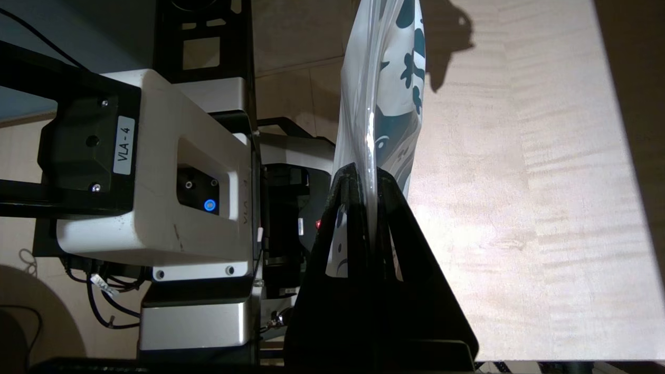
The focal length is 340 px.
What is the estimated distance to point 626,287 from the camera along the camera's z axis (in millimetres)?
246

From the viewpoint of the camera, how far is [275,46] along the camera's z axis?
1215mm

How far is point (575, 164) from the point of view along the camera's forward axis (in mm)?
269

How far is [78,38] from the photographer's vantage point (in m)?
0.916

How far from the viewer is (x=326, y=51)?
3.835ft

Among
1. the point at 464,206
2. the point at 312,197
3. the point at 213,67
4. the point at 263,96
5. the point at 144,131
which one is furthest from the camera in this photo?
the point at 263,96

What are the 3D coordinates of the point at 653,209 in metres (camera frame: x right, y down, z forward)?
(0.242, 0.017, 0.254)

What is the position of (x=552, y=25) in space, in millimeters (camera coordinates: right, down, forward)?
(192, -141, 294)

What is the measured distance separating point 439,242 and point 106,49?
1112 mm

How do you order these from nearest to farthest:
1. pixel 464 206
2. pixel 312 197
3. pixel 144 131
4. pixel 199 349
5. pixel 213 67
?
pixel 144 131, pixel 464 206, pixel 199 349, pixel 213 67, pixel 312 197

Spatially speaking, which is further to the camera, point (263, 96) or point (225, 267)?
point (263, 96)

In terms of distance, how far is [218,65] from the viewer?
50.1cm

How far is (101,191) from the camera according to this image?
0.217m

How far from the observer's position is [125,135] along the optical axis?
0.754 ft

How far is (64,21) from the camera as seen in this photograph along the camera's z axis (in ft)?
2.820

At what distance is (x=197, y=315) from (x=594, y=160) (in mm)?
444

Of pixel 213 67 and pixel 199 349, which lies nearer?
pixel 199 349

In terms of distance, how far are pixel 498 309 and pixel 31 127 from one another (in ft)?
5.554

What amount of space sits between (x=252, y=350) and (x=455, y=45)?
404mm

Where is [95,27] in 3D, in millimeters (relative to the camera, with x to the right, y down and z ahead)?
(-634, -426, 911)

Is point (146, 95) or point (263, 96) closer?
point (146, 95)

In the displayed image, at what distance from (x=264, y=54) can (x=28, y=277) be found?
1146mm

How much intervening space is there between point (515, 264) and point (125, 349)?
1261mm
